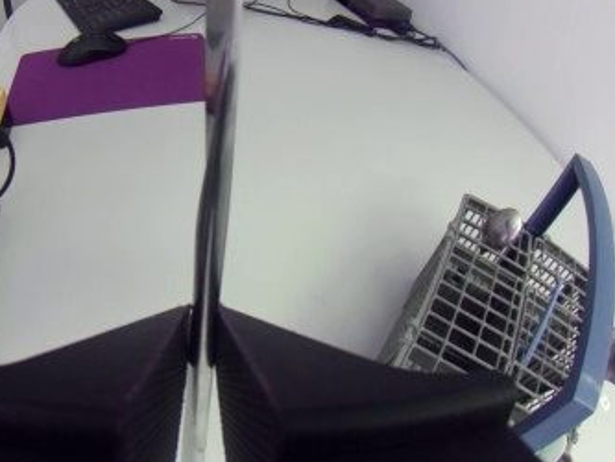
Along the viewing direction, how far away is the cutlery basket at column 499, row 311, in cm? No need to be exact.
around 28 centimetres
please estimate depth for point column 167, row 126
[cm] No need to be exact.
around 52 centimetres
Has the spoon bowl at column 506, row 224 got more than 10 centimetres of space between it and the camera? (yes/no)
yes
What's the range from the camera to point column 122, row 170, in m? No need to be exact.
around 0.45 metres
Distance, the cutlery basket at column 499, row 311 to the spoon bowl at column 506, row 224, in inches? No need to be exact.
around 3 inches
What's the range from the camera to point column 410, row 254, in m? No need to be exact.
around 0.46 metres
